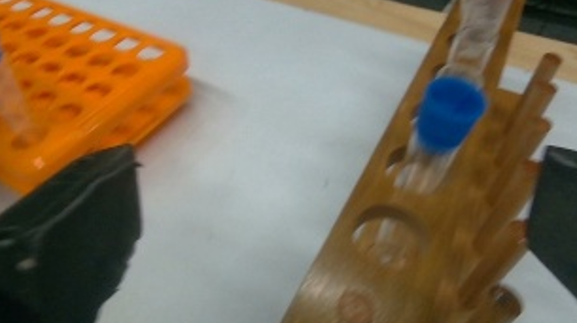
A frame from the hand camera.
1. To get the wooden tube rack seen at x=402, y=303 out of the picture by the shortest sideways route, do I slide it right or left?
Right
2. Would the centre of the photo get closer to the wooden tube rack seen at x=402, y=303 if the wooden tube rack seen at x=402, y=303 were nudged slightly leftward?
Yes
3. Suppose a robot must pull the blue screw cap seen at x=454, y=102, not push it, so it ends up further off-centre in the image. Which side of the blue screw cap seen at x=454, y=102 should the gripper hold, right or left?
Right
4. For a person standing where the camera is and facing the same way, which hand, right or left, is nearer to the blue screw cap seen at x=454, y=102?
Right
